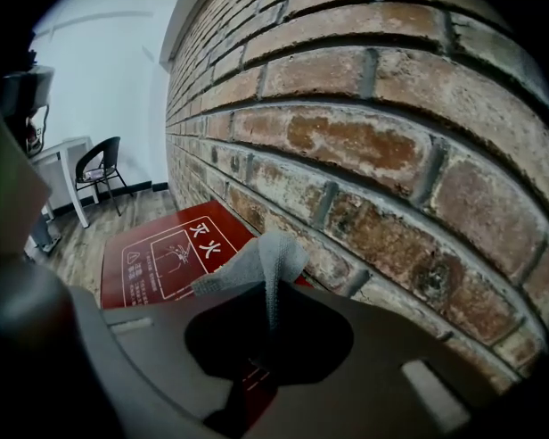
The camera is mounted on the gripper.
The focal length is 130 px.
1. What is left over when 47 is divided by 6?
The remainder is 5, because 6 times 7 is 42.
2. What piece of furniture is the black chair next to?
A white table.
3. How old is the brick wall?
Can't tell from the photo.
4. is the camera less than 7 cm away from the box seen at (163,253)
No.
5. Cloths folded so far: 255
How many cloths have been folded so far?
255 cloths have been folded so far.
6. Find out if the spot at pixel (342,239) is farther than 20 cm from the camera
No.
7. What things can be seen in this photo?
There is a red box with white Chinese characters, a grey cloth, a brick wall, a black chair, a white table and part of a gripper.
